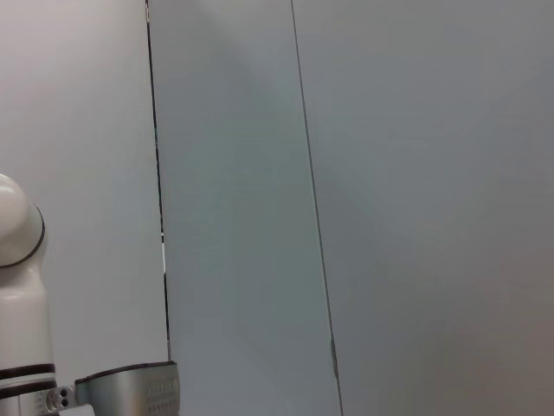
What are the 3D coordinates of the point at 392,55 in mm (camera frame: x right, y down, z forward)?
(137, -193, 659)

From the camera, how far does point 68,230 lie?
91.6cm

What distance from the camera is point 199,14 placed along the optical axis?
3.228ft

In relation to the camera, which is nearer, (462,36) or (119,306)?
(462,36)

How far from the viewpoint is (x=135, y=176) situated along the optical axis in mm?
1020

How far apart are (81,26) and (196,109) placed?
0.291 m

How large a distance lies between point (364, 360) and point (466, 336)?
14.4cm

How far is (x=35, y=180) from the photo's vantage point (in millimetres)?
902

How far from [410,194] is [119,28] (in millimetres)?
748

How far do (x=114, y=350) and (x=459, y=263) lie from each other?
2.048 feet

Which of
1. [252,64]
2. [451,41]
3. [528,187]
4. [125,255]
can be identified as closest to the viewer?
[528,187]

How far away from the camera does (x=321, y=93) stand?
74.5cm

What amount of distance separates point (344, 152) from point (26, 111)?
1.895 ft

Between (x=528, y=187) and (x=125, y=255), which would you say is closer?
(x=528, y=187)

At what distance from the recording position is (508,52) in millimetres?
551

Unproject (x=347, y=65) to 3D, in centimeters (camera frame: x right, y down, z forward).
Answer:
(8.8, -19.5, 71.3)

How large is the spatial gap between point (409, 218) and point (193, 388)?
52.4 centimetres

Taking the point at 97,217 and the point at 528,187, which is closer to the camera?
the point at 528,187

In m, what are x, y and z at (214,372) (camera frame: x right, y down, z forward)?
(-0.115, 0.273, 0.884)

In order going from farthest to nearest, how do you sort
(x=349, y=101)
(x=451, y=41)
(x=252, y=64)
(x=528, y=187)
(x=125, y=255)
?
(x=125, y=255), (x=252, y=64), (x=349, y=101), (x=451, y=41), (x=528, y=187)

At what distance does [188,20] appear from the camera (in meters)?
1.010

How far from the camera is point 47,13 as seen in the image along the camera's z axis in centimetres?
98.9

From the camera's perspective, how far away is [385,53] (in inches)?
26.27
